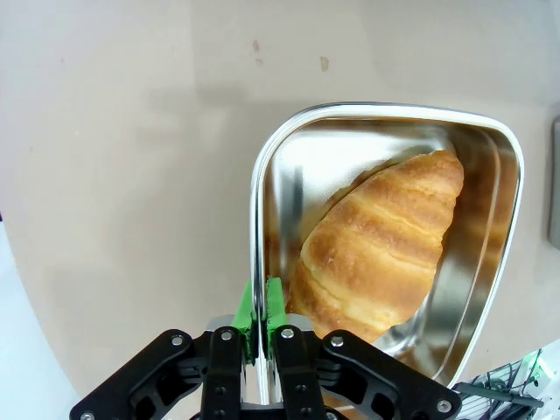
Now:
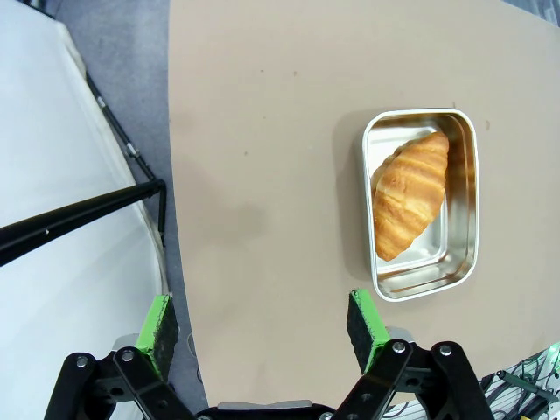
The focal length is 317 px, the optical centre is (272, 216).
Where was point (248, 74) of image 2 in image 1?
[28, 74]
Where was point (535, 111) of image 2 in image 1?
[433, 35]
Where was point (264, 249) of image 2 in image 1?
[61, 245]
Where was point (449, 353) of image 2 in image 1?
on the gripper
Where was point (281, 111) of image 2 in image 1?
[52, 103]
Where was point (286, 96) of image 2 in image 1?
[55, 86]
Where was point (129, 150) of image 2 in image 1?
hidden
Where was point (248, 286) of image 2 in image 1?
[59, 281]
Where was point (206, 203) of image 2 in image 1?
[14, 202]
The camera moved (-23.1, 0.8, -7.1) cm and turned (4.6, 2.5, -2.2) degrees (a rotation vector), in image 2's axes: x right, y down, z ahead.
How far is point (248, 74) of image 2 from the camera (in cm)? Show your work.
In image 1: (28, 74)
Lens distortion: too large to triangulate
Depth by eye ≈ 30.6 cm
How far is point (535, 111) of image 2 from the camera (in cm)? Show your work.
In image 1: (433, 35)
Lens distortion: too large to triangulate
Depth by eye ≈ 32.1 cm
